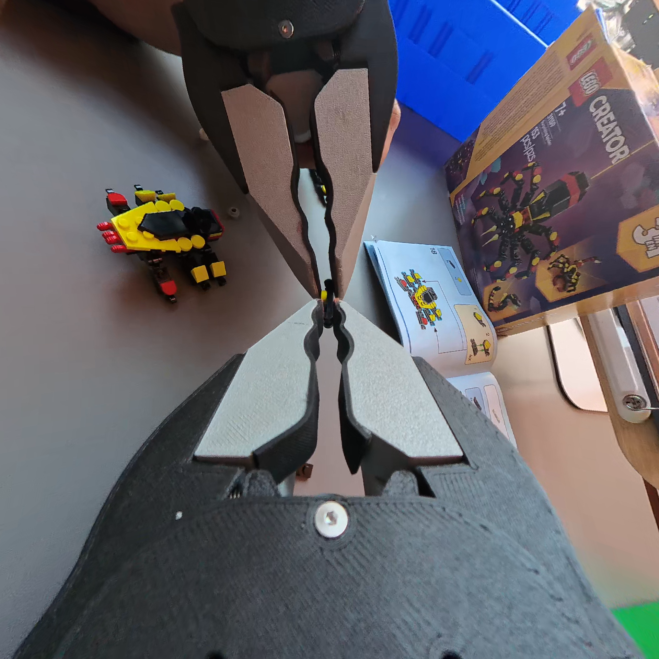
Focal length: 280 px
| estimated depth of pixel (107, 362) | 6 inches |
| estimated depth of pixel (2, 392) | 5 inches |
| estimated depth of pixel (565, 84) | 8 inches |
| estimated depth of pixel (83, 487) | 5 inches |
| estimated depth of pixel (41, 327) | 6 inches |
